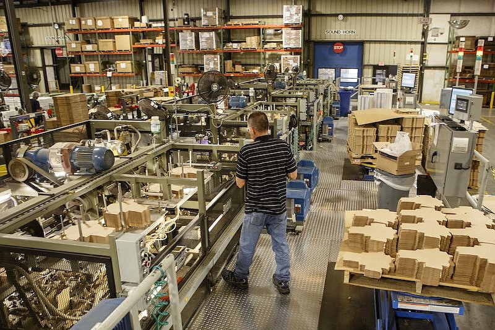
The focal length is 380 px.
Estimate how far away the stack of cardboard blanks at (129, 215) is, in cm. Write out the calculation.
Endpoints: (103, 217), (150, 213)
Real span ≈ 38.8 cm
Span in the image = √((150 − 103)² + (217 − 213)²) = 47 px
Distance from the camera = focal length × real span ÷ span in the image = 380 × 38.8 ÷ 47 = 313.7 cm
